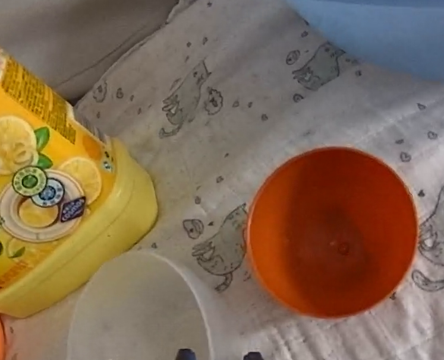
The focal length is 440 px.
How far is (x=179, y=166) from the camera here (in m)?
0.27

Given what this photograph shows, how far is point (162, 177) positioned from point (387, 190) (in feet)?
0.49

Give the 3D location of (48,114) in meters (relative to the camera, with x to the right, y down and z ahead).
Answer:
(-0.085, -0.034, 0.205)

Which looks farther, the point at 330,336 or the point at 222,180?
the point at 222,180

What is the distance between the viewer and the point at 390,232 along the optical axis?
16.1cm

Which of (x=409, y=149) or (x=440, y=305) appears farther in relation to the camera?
(x=409, y=149)

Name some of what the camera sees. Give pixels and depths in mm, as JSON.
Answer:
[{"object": "small orange bowl", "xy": [332, 230], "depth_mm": 183}]

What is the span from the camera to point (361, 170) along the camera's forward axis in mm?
166

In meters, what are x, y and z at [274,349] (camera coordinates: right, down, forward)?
(0.023, 0.073, 0.180)

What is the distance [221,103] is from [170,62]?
51 millimetres

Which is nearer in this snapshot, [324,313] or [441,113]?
[324,313]

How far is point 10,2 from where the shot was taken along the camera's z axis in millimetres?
294

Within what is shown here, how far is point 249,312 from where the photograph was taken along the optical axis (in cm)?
19.4

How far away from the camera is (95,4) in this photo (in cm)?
30.2

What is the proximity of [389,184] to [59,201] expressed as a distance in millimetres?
157

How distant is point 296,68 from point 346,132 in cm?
6.4

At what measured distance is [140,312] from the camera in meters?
0.18

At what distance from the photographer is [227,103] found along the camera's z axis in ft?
0.89
